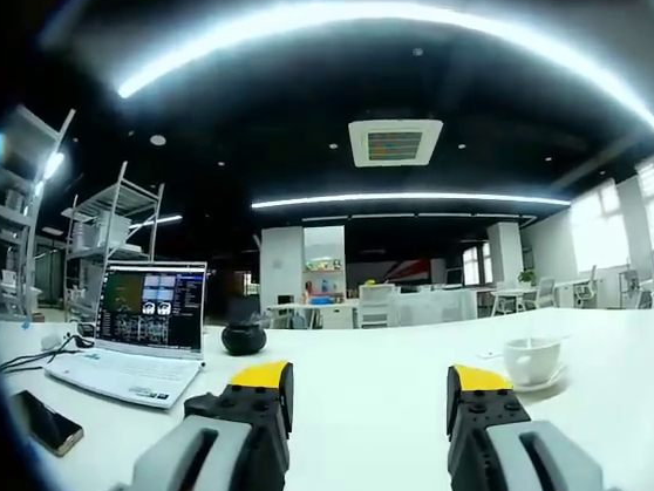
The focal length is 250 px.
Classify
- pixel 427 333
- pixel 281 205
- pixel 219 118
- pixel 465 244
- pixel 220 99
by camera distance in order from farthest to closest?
pixel 465 244
pixel 281 205
pixel 219 118
pixel 220 99
pixel 427 333

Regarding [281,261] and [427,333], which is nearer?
[427,333]

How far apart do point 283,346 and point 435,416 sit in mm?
610

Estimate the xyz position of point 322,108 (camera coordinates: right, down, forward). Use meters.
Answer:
(-0.082, -1.340, 2.167)

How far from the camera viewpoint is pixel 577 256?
129.29 inches

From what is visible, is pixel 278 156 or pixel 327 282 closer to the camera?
pixel 278 156

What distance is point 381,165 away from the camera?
3183mm

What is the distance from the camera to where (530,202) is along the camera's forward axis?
3904 mm

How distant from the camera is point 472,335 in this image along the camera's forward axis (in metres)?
0.679

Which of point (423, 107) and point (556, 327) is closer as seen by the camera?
point (556, 327)

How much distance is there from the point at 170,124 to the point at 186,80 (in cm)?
72.0

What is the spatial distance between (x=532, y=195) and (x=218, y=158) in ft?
18.007

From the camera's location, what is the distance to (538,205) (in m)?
4.004

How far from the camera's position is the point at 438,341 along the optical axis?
682 mm

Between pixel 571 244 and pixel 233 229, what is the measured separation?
782.5cm

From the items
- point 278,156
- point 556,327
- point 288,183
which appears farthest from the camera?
point 288,183

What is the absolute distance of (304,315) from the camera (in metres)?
4.750

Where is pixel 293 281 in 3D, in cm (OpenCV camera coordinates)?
(-76.4, 81.3, 553.8)

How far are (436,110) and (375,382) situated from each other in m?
2.489

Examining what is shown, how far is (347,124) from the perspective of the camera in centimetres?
239.3

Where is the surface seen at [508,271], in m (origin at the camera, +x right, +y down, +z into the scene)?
(4.411, 0.611, 4.877)

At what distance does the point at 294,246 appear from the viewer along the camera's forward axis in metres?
5.748

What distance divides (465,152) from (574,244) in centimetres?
384.2
